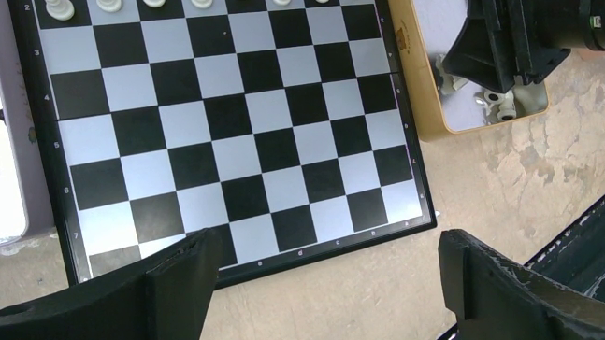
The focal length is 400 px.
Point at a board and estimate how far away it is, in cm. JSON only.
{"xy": [224, 117], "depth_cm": 30.7}
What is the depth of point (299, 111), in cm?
32.6
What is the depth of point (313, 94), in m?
0.330
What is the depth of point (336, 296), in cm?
34.0
